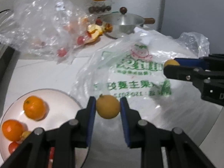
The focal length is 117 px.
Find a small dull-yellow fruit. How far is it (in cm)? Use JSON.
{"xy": [108, 106], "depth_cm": 11.0}
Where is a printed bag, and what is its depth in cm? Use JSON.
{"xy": [136, 72], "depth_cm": 28.0}
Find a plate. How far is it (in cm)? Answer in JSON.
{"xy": [62, 101], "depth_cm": 19.4}
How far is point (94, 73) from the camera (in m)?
0.246
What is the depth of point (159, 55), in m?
0.284
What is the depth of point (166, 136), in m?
0.065
